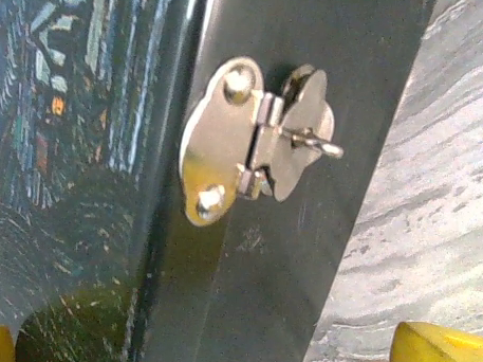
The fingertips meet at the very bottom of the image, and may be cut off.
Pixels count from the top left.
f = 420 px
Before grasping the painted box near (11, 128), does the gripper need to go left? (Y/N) Y.
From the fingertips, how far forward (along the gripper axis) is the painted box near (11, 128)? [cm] 1.0 cm or so.
